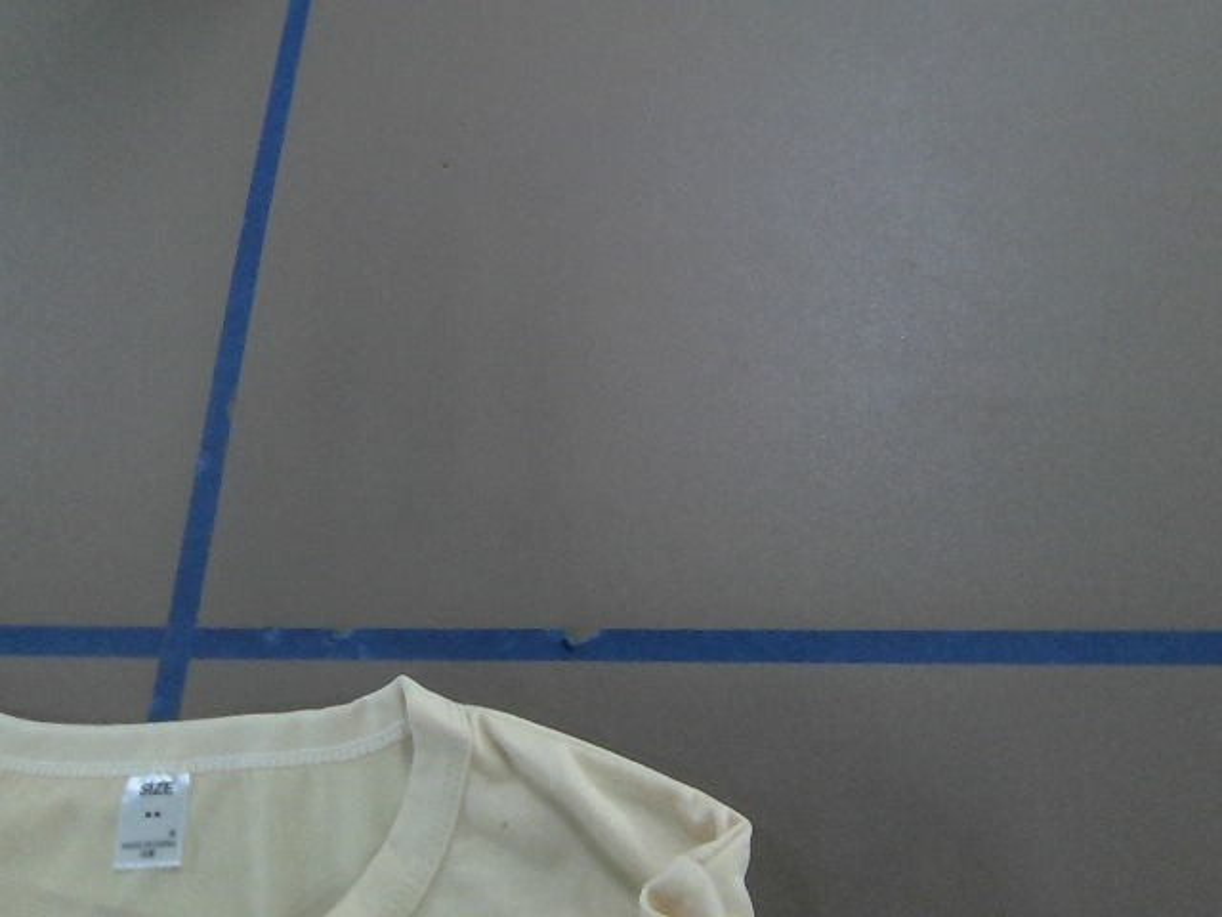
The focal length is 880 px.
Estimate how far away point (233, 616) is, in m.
0.29
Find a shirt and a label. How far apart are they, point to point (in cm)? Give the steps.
Shirt: pixel (401, 801), depth ≈ 25.5 cm
Label: pixel (155, 797), depth ≈ 26.3 cm
Difference across the image ≈ 7.6 cm
Depth difference = 26.3 − 25.5 = 0.8 cm
Straight-line distance = √(difference across the image² + depth difference²) = √(7.6² + 0.8²) = 7.6 cm
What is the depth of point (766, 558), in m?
0.28
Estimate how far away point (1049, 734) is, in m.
0.25
